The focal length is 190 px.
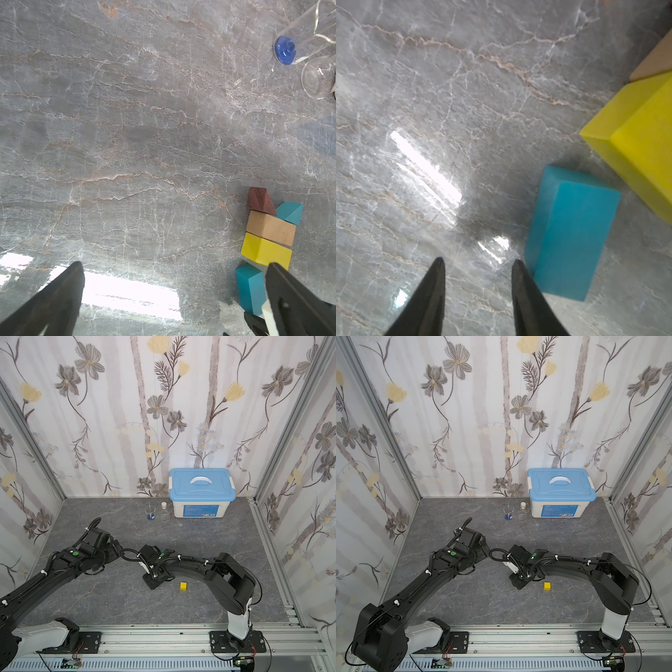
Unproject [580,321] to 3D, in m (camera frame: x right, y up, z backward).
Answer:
(0.045, -0.088, -0.126)

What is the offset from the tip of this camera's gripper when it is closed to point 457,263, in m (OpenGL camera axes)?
(-0.016, -0.008, -0.021)

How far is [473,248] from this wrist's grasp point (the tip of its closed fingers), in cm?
2.0

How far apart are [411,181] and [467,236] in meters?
0.045

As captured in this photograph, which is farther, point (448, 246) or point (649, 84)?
point (448, 246)

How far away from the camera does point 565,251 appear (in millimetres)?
87

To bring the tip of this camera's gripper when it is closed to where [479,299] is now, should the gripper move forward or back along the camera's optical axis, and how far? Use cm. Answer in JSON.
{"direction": "forward", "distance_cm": 2.7}

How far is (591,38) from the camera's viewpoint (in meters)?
0.094

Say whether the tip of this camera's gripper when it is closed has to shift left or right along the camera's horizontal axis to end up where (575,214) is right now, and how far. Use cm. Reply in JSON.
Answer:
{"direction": "right", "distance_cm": 4.3}

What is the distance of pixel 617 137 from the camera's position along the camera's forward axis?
7.5 centimetres

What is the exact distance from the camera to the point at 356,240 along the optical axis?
0.112 m

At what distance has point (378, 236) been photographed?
0.366 ft

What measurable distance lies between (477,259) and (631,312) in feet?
0.308

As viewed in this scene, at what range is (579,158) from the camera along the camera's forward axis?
0.105 metres

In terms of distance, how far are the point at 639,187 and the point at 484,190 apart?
2.81 inches

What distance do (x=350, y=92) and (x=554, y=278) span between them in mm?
138

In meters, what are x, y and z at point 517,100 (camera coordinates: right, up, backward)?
(0.006, 0.032, -0.098)

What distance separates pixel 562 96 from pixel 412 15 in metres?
0.085

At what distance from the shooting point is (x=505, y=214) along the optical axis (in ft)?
0.364

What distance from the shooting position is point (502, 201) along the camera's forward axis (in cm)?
10.9

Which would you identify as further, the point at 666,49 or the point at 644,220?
the point at 644,220

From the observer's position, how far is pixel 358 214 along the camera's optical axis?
108mm

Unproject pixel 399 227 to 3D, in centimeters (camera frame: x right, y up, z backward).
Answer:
(-6.6, -3.5, -11.1)

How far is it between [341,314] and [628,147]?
19.9cm
